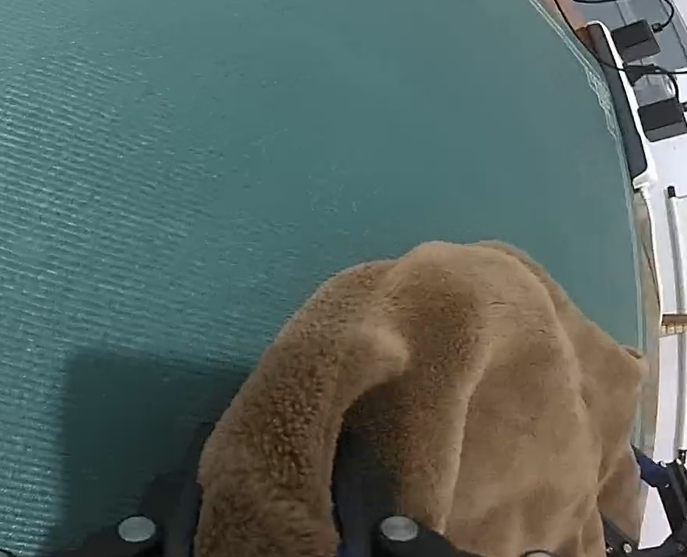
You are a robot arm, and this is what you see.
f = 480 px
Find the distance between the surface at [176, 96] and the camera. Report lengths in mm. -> 129 millimetres
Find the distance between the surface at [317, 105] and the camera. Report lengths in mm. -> 166 millimetres
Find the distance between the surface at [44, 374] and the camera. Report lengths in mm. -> 94 millimetres
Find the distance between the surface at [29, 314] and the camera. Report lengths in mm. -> 94 millimetres
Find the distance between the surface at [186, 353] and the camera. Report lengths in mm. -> 120 millimetres
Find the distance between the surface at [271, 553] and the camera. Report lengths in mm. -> 79 millimetres
